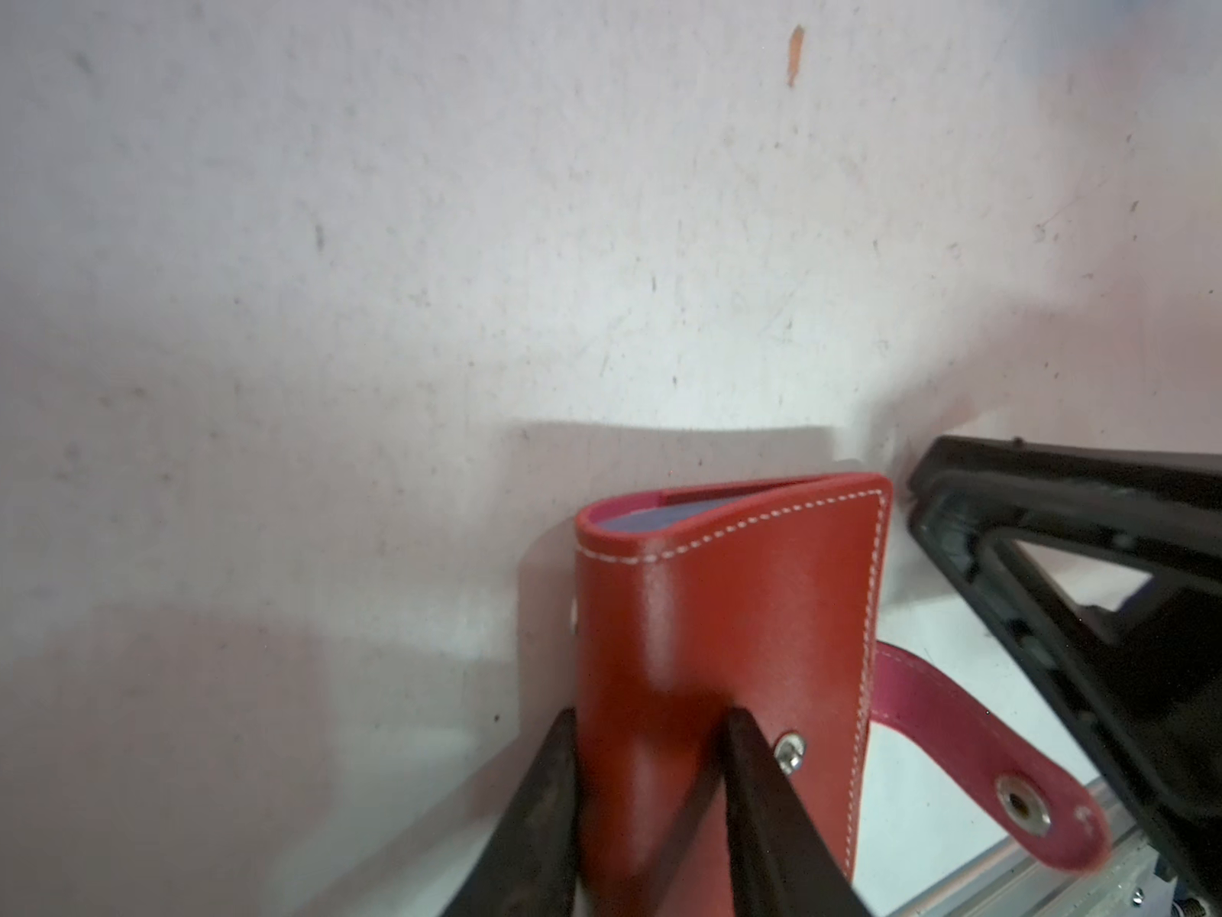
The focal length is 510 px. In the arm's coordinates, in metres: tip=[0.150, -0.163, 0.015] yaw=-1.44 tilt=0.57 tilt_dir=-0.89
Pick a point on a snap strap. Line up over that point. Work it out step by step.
Snap strap: pixel (987, 763)
Spot straight below the gripper: (649, 747)
Offset right in the image: about 0.067 m
Offset up in the image: about -0.013 m
Image right, in the arm's axes = (cos(yaw), sin(yaw)) = (cos(-1.44), sin(-1.44)) = (0.130, -0.991)
Image up, in the arm's axes = (-sin(yaw), cos(yaw)) = (0.991, 0.130)
Move = offset right * image right + offset up * image up = 0.067 * (0.130, -0.991) + (-0.013) * (0.991, 0.130) = (-0.004, -0.068) m
New position = tip + move = (0.150, -0.163) + (-0.004, -0.068) = (0.146, -0.231) m
Length of the move = sqrt((-0.004)^2 + (-0.068)^2) = 0.068 m
Already lined up (within 0.02 m)? 0.068 >= 0.02, so no
